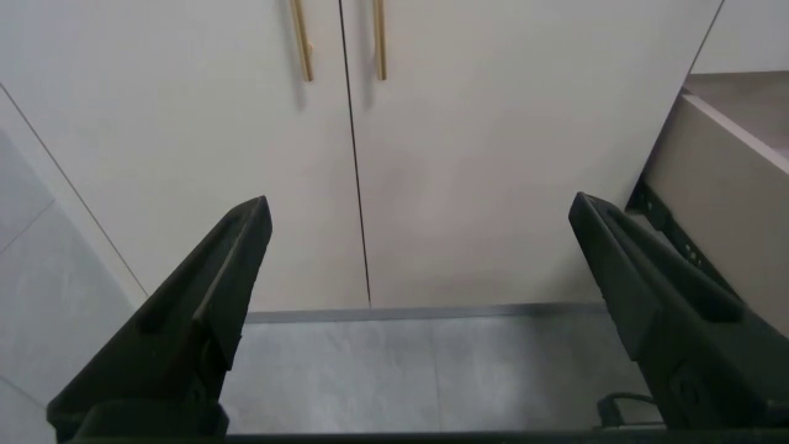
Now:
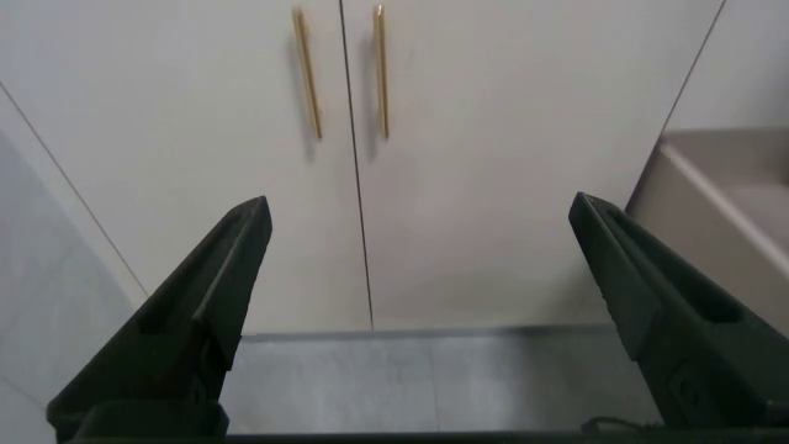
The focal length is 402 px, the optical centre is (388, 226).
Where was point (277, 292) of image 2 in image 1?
[268, 266]
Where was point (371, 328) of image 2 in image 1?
[369, 306]
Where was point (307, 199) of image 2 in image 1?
[298, 158]
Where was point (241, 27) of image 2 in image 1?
out of view
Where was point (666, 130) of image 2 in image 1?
[688, 77]
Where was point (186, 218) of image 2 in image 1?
[168, 181]
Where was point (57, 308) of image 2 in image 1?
[26, 278]
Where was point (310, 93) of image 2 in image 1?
[298, 24]
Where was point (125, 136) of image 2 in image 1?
[96, 82]
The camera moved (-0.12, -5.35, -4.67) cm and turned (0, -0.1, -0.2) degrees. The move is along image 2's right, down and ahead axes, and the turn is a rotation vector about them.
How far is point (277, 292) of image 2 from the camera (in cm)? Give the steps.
Same point in image 1: (268, 266)
Lens distortion: small
With the camera's turn undone = (268, 266) rotated by (0, 0.1, 0.2) degrees = (269, 266)
Parallax in y = 266 - 292 = -26 px
Pixels from centre = 266 - 226 = 40 px
Depth = (focal length * move down - pixels from centre * move ahead) / parallax = (402 * (-5.35) - 40 * (-4.67)) / (-26) = (-2150.7 - (-186.8)) / (-26) = -1963.9 / (-26) = 75.5 cm
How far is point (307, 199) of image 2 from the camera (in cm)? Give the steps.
Same point in image 1: (298, 158)
Lens distortion: small
With the camera's turn undone = (298, 158) rotated by (0, 0.1, 0.2) degrees = (299, 158)
Parallax in y = 158 - 199 = -41 px
Pixels from centre = 158 - 226 = -68 px
Depth = (focal length * move down - pixels from centre * move ahead) / parallax = (402 * (-5.35) - (-68) * (-4.67)) / (-41) = (-2150.7 - 317.56) / (-41) = -2468.26 / (-41) = 60.2 cm
